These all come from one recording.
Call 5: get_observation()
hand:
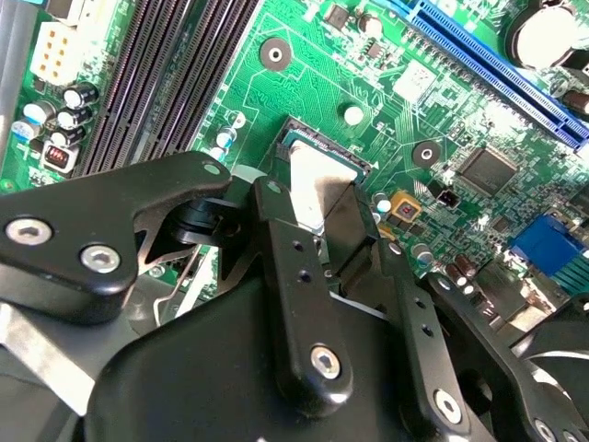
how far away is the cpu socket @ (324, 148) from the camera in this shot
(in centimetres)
15.0

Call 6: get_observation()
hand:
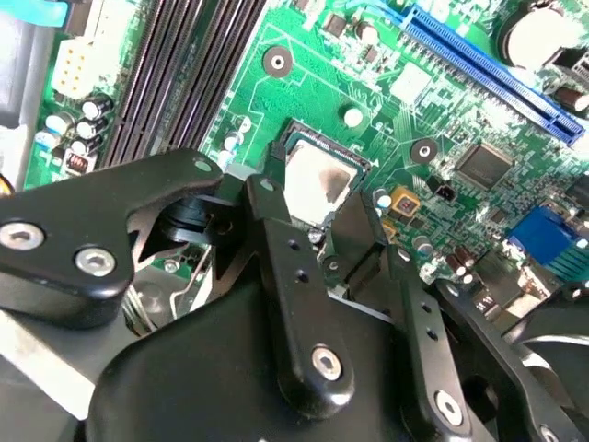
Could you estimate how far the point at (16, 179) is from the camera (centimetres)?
17.5

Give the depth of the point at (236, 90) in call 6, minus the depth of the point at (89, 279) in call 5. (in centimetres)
9.0

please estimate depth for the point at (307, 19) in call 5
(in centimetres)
13.1

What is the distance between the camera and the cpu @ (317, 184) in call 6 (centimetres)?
16.6

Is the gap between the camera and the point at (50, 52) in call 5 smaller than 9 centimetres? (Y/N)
N

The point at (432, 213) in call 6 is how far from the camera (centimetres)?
18.0

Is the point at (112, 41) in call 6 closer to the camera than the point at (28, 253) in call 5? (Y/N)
N

